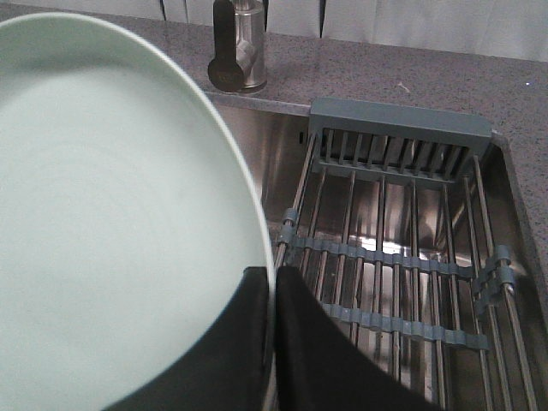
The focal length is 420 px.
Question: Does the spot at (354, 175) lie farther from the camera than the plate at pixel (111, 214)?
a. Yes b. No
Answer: a.

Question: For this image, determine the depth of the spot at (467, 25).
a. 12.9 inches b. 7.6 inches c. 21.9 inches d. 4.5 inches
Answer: c.

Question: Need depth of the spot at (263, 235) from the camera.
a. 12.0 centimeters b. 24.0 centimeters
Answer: a.

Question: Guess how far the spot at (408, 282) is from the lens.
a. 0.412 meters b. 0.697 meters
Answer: a.

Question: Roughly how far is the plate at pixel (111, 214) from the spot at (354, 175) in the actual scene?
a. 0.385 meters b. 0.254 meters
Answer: a.

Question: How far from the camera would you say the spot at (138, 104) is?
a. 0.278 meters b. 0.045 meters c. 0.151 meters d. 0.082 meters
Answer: c.

